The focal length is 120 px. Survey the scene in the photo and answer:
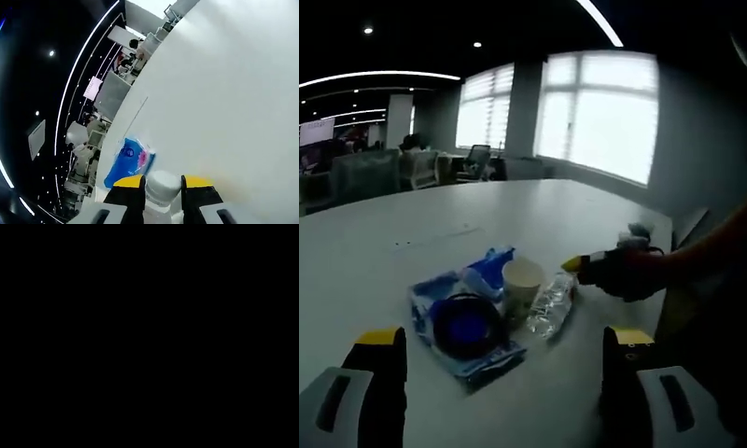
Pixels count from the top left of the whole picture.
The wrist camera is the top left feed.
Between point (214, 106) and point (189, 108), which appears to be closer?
point (214, 106)

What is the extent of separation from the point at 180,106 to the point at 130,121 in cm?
23.9

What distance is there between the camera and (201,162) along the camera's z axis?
14.6 centimetres

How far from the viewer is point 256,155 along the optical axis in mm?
91

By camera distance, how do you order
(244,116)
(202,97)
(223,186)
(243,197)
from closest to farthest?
(243,197), (223,186), (244,116), (202,97)

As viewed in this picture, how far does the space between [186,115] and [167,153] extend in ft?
0.29

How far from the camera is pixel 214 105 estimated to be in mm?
198

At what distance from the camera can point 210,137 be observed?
162 millimetres

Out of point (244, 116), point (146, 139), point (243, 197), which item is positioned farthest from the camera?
point (146, 139)

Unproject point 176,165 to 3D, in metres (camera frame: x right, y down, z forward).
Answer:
(0.042, 0.084, 0.174)

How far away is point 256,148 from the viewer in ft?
0.32

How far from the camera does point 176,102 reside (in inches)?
12.13

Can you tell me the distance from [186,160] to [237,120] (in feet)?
0.32

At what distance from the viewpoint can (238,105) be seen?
0.511ft

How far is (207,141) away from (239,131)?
0.162ft

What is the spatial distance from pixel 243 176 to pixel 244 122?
0.08m

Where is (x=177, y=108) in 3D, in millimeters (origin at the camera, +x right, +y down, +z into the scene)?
(67, -8, 281)

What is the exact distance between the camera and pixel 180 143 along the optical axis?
201 millimetres

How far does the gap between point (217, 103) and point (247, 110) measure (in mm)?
64

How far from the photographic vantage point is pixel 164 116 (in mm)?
304

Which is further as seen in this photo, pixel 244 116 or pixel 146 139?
pixel 146 139

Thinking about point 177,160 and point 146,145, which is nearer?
point 177,160

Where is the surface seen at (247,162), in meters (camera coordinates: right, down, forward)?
(0.111, 0.055, 0.096)
